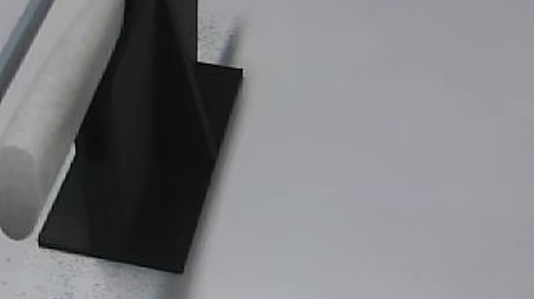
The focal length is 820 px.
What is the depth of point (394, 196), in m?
0.44
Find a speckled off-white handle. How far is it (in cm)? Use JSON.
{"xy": [41, 132], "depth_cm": 26.4}
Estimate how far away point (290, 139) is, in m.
0.47
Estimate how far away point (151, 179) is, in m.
0.42
